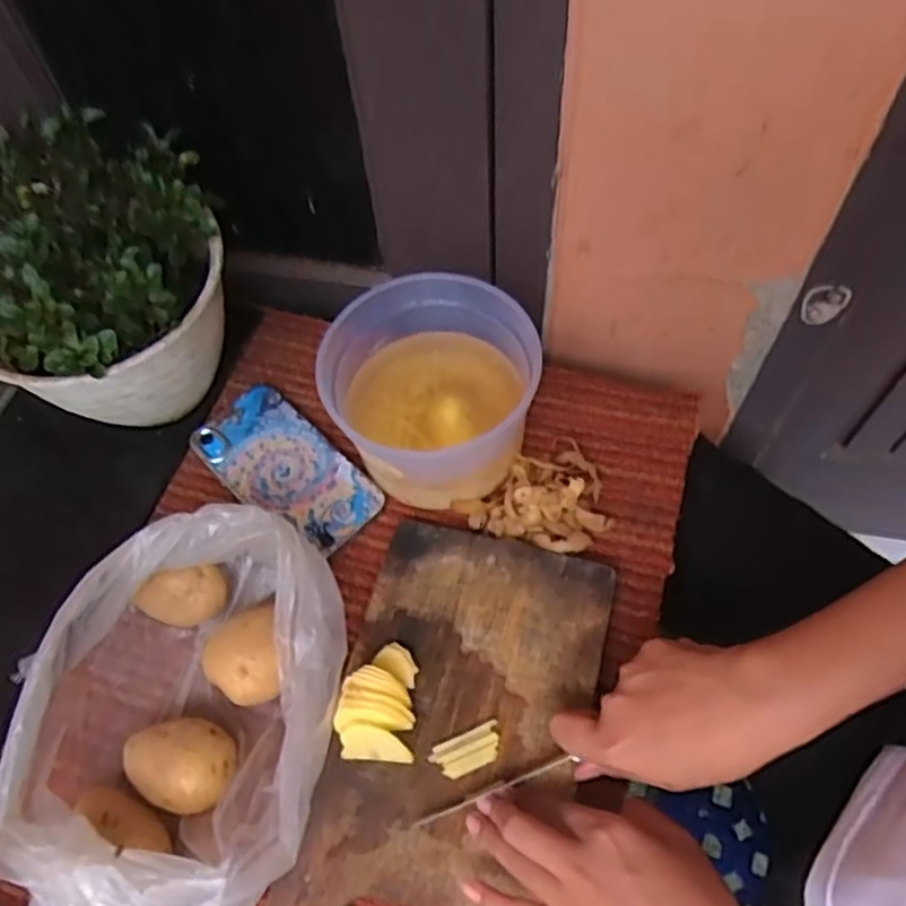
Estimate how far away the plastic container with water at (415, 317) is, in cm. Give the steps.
Edges: (428, 273), (428, 509)
True size parallel to the image plane ≈ 16.4 cm
Apparent size = 509 - 273 = 236 px
Focal length ≈ 740 px
Depth = focal length * true size / apparent size = 740 * 16.4 / 236 = 51.4 cm
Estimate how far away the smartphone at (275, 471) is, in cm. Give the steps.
Edges: (226, 415), (353, 536)
True size parallel to the image plane ≈ 13.1 cm
Apparent size = sqrt((353 - 226)^2 + (536 - 415)^2) = 175 px
Depth = focal length * true size / apparent size = 740 * 13.1 / 175 = 55.4 cm
